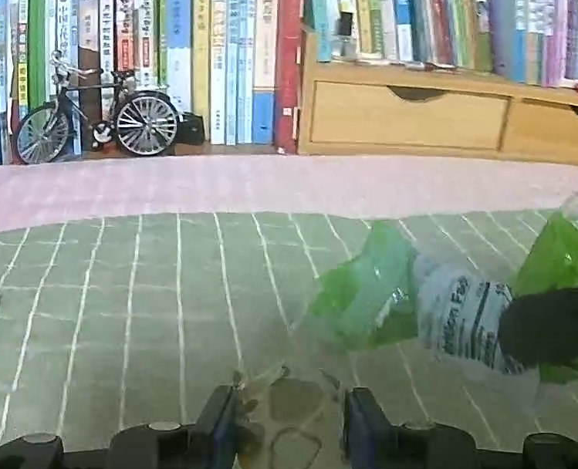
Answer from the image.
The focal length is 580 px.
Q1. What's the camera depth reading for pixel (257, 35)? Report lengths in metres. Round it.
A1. That's 0.58m.

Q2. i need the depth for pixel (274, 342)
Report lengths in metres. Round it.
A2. About 0.32m from the camera.

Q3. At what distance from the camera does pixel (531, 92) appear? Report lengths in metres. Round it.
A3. 0.63m or so.

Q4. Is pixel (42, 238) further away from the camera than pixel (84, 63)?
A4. nope

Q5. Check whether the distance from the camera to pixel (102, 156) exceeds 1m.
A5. nope

